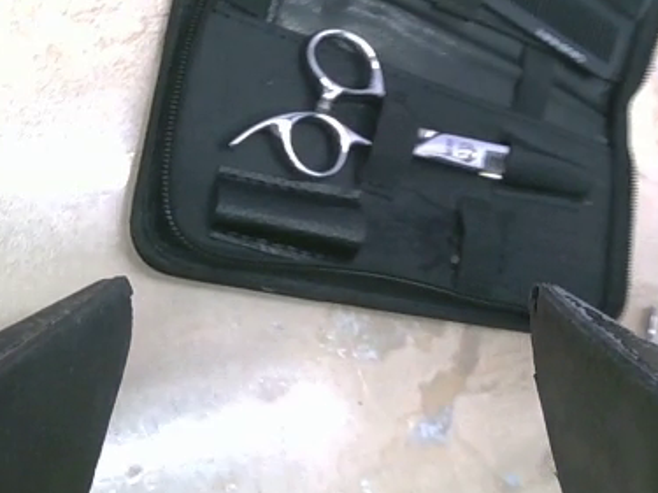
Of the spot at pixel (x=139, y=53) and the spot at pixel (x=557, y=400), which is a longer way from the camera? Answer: spot at pixel (x=139, y=53)
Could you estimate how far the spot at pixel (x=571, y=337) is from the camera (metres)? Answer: 0.118
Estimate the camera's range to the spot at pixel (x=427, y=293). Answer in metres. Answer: 0.255
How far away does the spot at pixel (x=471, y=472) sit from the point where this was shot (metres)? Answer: 0.280
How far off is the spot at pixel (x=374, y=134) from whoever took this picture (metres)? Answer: 0.244
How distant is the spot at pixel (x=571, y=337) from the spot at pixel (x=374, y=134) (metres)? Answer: 0.141
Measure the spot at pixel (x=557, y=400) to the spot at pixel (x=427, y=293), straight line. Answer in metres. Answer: 0.128
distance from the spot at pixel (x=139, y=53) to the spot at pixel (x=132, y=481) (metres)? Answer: 0.134
